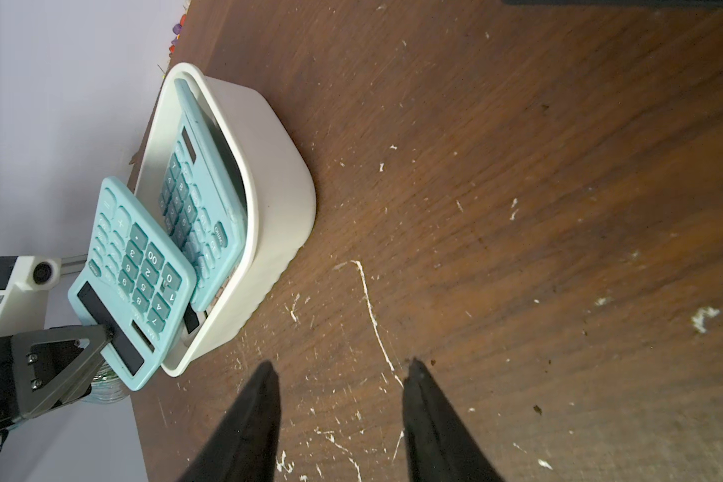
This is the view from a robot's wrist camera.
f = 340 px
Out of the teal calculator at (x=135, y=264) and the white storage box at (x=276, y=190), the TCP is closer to the white storage box.
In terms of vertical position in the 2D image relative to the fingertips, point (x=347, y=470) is further down.
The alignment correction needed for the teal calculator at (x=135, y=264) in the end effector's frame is 0.159 m to the left and 0.076 m down.
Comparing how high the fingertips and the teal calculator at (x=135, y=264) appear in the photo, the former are lower.
